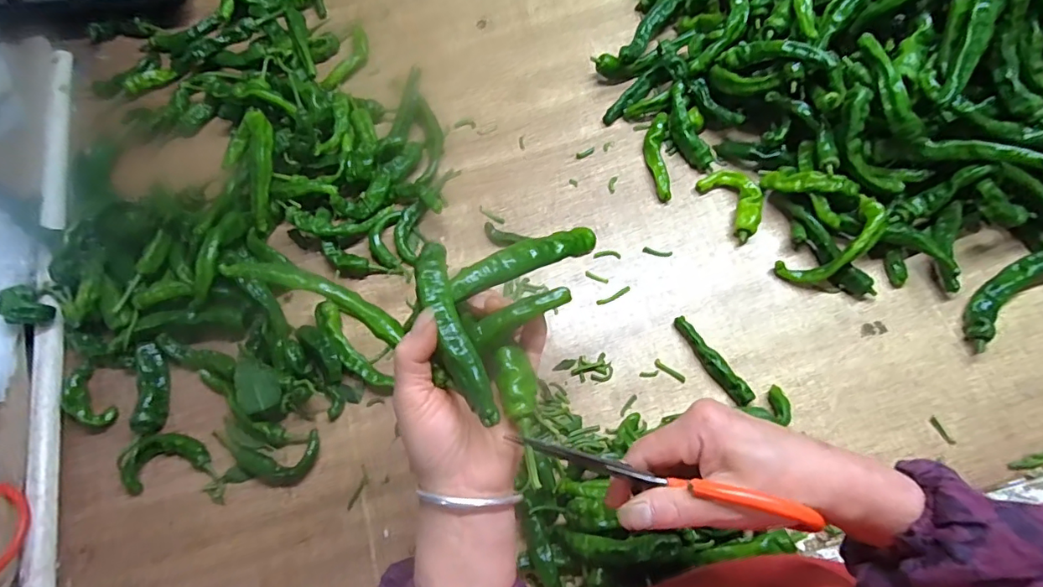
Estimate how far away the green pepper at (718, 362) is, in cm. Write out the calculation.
Endpoints: (674, 321), (750, 403)
True size: about 11.5 cm
Size in pixels = sqrt((750 - 674)^2 + (403 - 321)^2) = 112 px
Focal length: about 510 px
Depth = focal length * true size / size in pixels = 510 * 11.5 / 112 = 52.4 cm
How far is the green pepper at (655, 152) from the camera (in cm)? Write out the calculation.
Endpoints: (658, 113), (662, 203)
True size: about 10.7 cm
Size in pixels = sqrt((662 - 658)^2 + (203 - 113)^2) = 90 px
Depth = focal length * true size / size in pixels = 510 * 10.7 / 90 = 60.6 cm
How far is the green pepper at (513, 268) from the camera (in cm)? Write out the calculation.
Endpoints: (450, 287), (593, 232)
True size: about 10.7 cm
Size in pixels = sqrt((593 - 450)^2 + (287 - 232)^2) = 153 px
Depth = focal length * true size / size in pixels = 510 * 10.7 / 153 = 35.7 cm
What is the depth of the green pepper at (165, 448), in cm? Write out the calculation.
Endpoints: (119, 472), (223, 482)
True size: about 10.5 cm
Size in pixels = sqrt((223 - 119)^2 + (482 - 472)^2) = 104 px
Depth = focal length * true size / size in pixels = 510 * 10.5 / 104 = 51.5 cm
